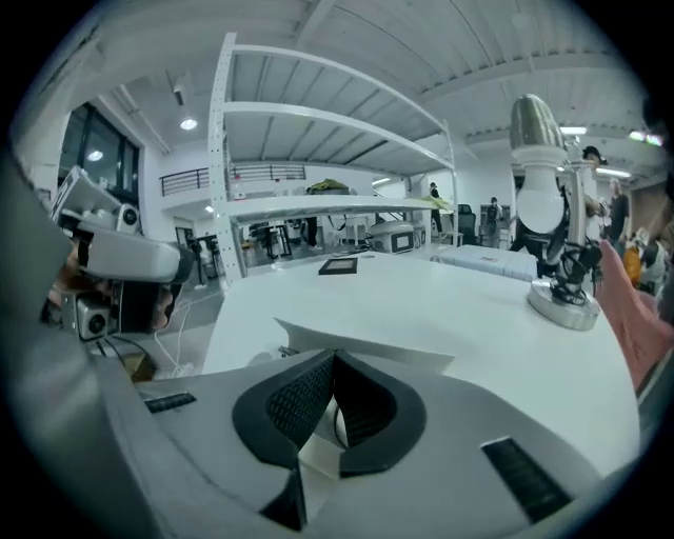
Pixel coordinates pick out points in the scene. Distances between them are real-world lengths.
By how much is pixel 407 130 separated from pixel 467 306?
1.846 meters

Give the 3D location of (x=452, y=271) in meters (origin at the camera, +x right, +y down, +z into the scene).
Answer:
(0.318, 0.008, 0.384)

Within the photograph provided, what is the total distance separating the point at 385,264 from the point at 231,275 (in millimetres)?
536

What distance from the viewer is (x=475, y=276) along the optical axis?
0.328 metres

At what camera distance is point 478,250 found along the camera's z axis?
1.002 meters

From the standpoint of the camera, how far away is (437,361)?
3.41 inches

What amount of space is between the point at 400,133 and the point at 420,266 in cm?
170.6

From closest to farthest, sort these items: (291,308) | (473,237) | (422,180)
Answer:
(291,308), (422,180), (473,237)

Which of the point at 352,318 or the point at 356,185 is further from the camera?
the point at 356,185

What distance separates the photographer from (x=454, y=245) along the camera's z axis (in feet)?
4.775

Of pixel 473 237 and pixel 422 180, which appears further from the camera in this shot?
pixel 473 237

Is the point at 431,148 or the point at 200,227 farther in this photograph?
the point at 200,227

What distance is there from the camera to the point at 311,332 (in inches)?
5.38

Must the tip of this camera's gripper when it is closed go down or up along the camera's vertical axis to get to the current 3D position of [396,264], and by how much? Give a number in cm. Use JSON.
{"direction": "up", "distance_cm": 6.4}

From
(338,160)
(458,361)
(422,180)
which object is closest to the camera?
(458,361)

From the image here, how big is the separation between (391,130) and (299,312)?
1.871 m

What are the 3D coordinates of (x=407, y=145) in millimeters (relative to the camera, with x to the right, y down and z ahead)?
(456, -804, 838)

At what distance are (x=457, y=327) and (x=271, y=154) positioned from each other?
1.251 meters

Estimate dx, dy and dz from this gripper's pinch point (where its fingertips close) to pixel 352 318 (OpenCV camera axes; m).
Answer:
(0.030, 0.024, 0.129)

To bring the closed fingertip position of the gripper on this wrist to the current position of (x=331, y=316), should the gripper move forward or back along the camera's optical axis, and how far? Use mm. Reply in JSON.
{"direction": "forward", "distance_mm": 140}

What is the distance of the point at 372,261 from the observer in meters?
0.539

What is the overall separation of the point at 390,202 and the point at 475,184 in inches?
177.04

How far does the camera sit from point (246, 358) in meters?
0.161

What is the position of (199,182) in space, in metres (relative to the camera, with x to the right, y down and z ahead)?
(-4.982, -3.094, 4.225)

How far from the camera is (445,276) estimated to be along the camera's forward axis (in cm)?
35.3

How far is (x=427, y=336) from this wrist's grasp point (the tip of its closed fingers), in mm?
145

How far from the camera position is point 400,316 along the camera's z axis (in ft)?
0.747
